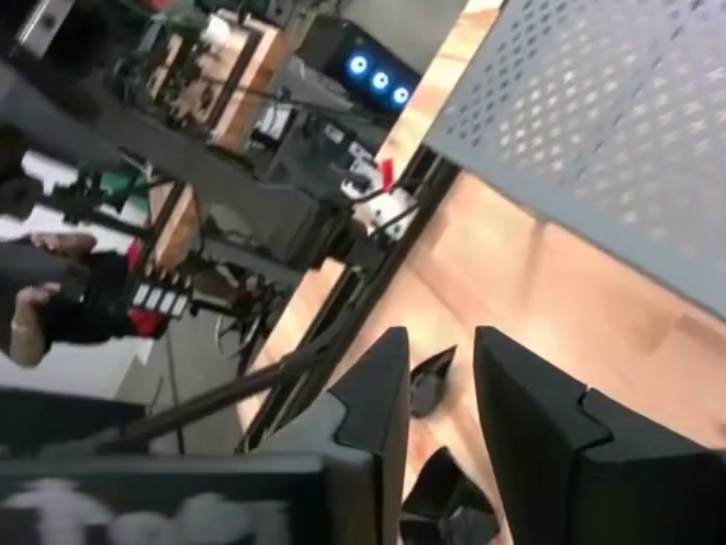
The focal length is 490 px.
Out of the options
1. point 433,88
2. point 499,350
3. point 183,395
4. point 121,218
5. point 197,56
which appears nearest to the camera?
point 499,350

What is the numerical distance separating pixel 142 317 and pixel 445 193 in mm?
1828

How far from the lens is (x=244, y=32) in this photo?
1595 mm

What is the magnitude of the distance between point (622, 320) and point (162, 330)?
2138 mm

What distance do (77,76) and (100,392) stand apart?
4.073 m

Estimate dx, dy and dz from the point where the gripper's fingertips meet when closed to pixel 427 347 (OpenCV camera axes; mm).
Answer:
(48, 60, 404)

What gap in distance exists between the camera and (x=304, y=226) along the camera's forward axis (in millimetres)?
514

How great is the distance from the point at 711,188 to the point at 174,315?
5.799 feet

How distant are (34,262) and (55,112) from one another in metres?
0.057

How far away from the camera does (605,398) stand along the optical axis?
7.0 centimetres

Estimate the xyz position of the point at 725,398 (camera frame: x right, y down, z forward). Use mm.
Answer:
(226, 79, 286)

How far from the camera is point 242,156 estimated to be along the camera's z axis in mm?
1459

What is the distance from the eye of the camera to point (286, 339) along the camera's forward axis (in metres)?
0.751

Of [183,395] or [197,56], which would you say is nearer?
[197,56]

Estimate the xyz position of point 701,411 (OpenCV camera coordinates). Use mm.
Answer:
(216, 88, 295)

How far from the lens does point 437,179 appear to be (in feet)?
1.833

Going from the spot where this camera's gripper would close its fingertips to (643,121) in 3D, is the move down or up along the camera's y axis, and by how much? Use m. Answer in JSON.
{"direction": "up", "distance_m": 0.090}

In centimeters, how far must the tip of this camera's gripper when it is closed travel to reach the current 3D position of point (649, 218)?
15.1

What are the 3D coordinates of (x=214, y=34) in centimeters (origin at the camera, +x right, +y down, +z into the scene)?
(-53.2, -85.8, 180.0)

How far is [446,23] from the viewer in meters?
2.254

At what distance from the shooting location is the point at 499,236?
1.568ft

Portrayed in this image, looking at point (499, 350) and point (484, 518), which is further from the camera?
point (484, 518)

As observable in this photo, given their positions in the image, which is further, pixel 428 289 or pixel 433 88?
pixel 433 88

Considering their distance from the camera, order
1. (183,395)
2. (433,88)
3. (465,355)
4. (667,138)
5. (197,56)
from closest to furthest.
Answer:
(667,138) → (465,355) → (433,88) → (197,56) → (183,395)

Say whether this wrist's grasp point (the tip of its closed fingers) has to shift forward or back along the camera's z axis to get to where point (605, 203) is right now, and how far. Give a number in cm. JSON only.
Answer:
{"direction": "forward", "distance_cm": 11.8}

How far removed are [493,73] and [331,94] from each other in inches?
61.22

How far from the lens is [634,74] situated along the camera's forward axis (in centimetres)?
23.6
